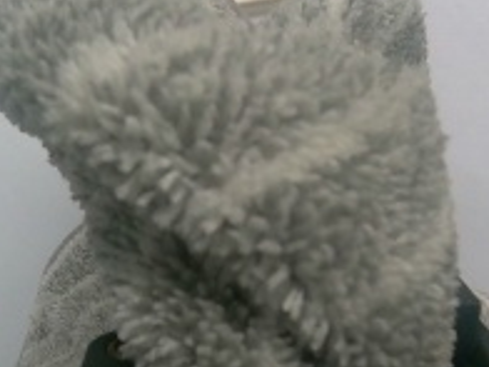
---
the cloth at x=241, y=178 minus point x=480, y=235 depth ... -18 cm
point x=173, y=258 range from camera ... 7 cm
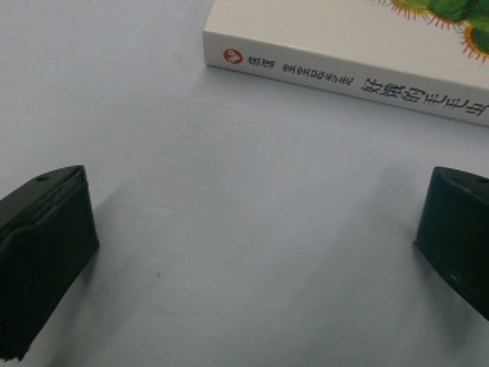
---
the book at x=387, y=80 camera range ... 11 cm
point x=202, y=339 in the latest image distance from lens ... 9 cm
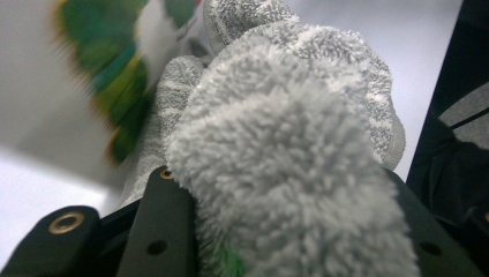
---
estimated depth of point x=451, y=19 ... 22 cm
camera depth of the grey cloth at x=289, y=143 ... 6 cm
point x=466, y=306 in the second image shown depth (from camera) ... 9 cm
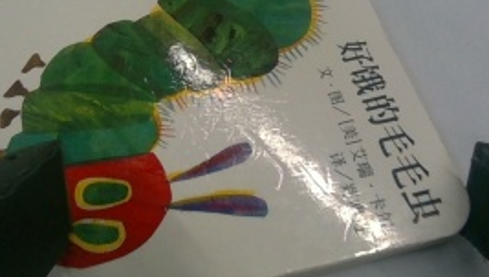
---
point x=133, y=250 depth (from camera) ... 8 cm
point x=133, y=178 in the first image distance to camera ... 6 cm
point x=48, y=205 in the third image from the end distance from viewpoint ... 7 cm
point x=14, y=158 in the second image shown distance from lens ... 10 cm
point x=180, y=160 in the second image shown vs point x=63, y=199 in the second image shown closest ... Point x=63, y=199 in the second image shown
